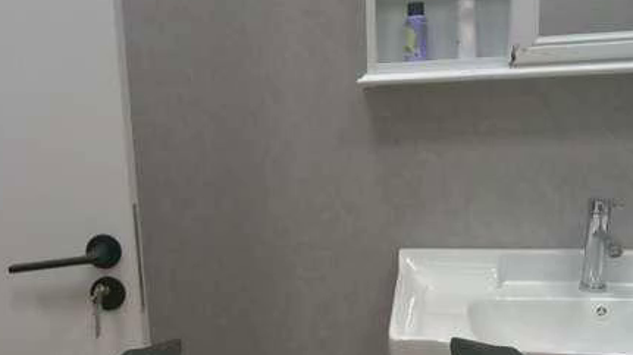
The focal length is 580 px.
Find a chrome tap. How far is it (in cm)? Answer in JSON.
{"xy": [602, 247], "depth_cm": 116.0}
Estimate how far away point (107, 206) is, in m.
0.867
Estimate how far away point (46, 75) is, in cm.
83.6
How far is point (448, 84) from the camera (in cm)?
122.9
